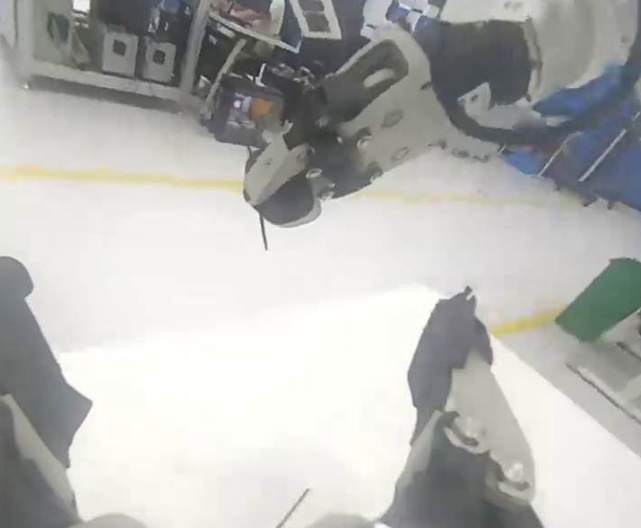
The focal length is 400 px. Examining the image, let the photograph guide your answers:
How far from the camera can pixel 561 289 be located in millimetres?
3158

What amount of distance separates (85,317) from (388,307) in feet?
3.317

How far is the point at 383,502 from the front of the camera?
43.2cm

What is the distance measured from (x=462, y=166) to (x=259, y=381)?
211.81 inches

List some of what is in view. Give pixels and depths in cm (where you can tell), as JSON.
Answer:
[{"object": "tabletop", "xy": [224, 391], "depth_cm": 45.0}, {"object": "zip tie", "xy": [262, 235]}]

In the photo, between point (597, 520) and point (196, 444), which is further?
point (597, 520)

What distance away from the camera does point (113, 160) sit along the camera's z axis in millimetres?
2135

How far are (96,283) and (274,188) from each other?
1364 mm

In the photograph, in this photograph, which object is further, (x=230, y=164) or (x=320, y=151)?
(x=230, y=164)

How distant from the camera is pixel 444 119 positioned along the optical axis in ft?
0.821

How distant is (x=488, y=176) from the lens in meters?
5.456

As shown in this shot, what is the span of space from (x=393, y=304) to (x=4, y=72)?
10.609 feet

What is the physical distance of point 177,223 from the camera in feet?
6.166

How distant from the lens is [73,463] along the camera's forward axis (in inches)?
12.15

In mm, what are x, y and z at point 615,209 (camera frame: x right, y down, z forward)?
(3737, -674, 6297)

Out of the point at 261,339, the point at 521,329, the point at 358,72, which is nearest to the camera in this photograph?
the point at 358,72

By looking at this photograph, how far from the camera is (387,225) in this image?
2.927m

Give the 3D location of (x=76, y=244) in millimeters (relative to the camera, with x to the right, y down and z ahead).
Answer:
(-995, -80, 1458)
